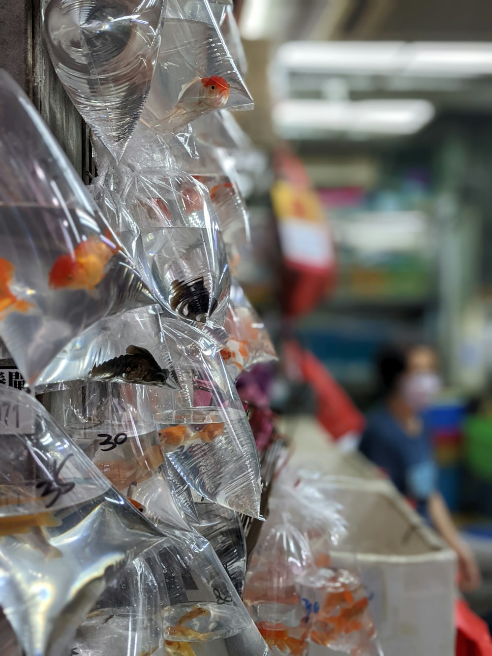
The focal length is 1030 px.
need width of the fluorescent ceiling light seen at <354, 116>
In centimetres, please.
Maybe 13.3 cm.
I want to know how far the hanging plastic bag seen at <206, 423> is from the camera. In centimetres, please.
It's about 111.8 cm away.
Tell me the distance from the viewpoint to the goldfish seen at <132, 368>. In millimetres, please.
Somewhere near 1060 mm.
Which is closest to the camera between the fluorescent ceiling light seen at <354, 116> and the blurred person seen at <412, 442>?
Looks like the blurred person.
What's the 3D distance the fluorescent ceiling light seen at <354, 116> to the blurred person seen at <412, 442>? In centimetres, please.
~233.4 cm
